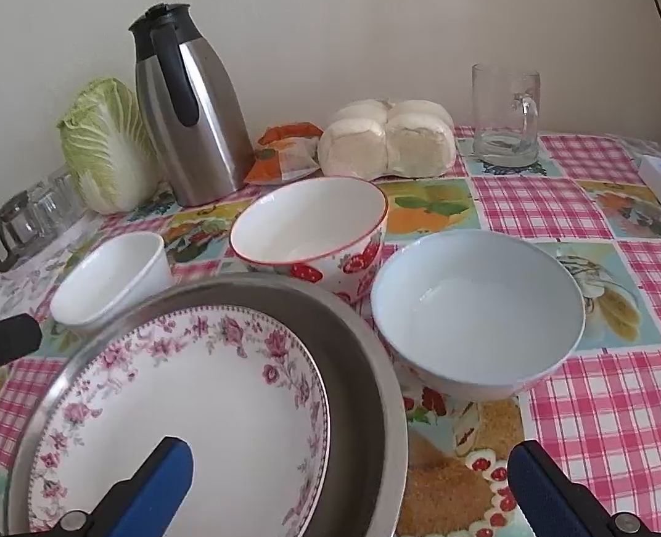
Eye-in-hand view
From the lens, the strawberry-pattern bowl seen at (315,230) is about 30.1 cm away.
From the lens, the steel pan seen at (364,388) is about 14.7 cm away.
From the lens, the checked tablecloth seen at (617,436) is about 15.0 cm away.
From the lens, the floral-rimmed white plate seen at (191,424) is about 18.8 cm away.
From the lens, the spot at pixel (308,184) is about 30.5 cm away.
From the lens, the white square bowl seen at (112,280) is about 32.3 cm away.
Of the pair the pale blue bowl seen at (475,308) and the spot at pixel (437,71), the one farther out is the spot at pixel (437,71).
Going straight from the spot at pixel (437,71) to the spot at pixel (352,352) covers 50.8 cm.
